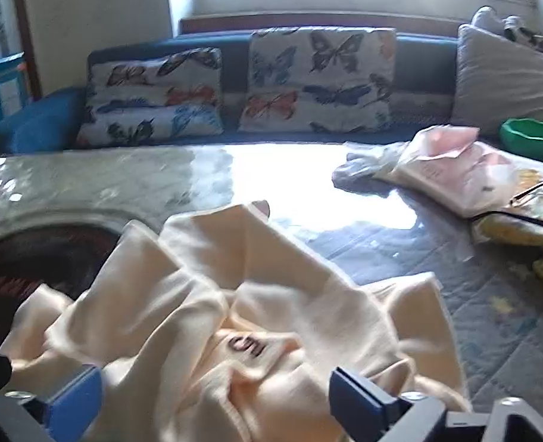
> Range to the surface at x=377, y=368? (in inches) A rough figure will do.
9 inches
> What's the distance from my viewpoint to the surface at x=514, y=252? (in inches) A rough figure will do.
14 inches
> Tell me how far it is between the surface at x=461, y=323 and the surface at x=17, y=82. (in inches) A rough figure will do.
155 inches
